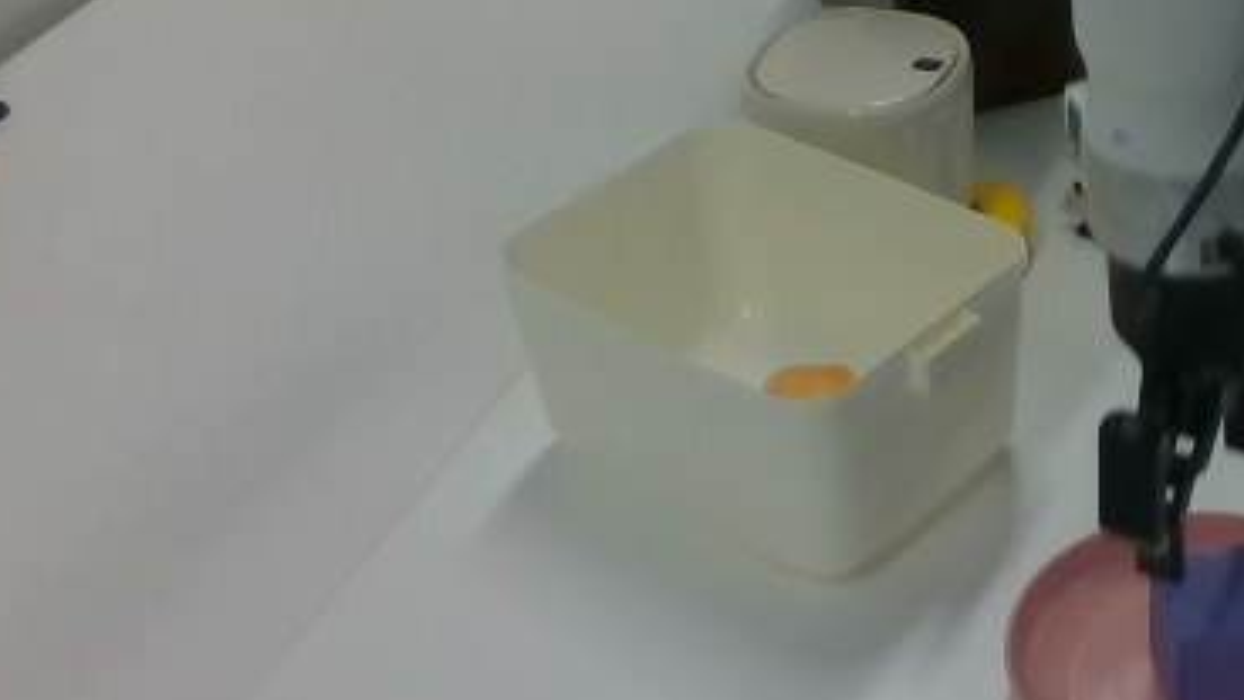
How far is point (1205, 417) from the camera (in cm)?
86.4
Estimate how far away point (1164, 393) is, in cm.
84.8
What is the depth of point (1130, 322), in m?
0.838
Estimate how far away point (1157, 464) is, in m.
0.836
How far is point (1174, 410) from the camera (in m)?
0.848
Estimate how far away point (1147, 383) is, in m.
0.850
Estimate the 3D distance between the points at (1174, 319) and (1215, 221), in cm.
5.7
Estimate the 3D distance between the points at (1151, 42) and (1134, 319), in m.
0.141
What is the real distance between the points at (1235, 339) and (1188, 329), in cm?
2.1
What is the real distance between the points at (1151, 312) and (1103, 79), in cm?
10.9
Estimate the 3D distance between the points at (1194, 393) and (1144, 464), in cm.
4.2
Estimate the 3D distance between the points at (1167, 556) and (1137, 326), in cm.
11.5
